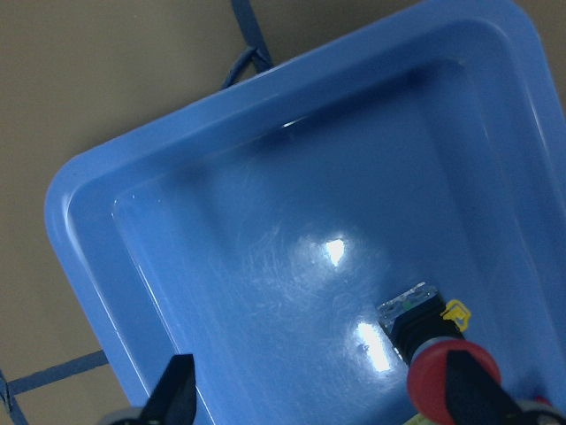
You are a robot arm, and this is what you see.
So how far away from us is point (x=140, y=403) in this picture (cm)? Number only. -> 22.8
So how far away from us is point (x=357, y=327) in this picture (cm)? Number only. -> 24.4
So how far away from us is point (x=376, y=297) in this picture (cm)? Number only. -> 24.0
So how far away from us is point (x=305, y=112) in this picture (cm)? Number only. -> 22.1
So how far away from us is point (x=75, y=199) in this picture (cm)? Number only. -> 21.0
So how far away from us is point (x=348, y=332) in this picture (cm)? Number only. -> 24.5
